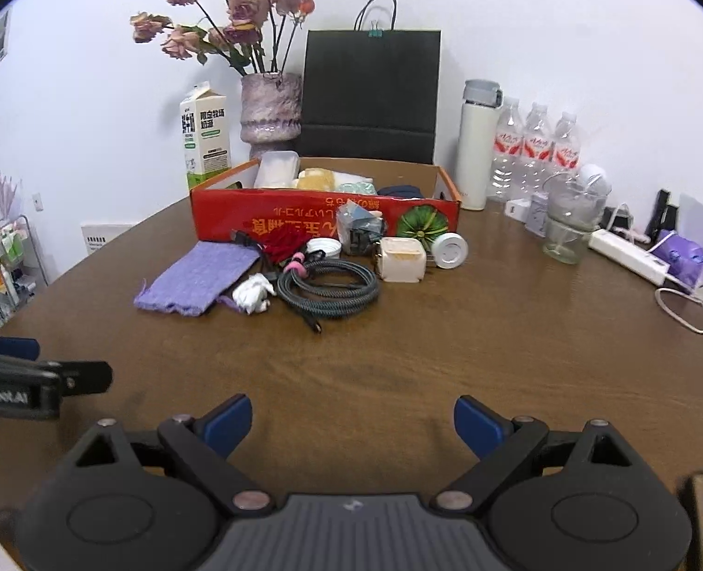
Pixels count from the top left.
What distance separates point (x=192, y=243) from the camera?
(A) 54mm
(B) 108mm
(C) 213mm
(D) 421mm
D
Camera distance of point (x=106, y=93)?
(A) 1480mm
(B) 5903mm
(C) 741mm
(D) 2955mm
C
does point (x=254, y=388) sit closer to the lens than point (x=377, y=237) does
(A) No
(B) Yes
B
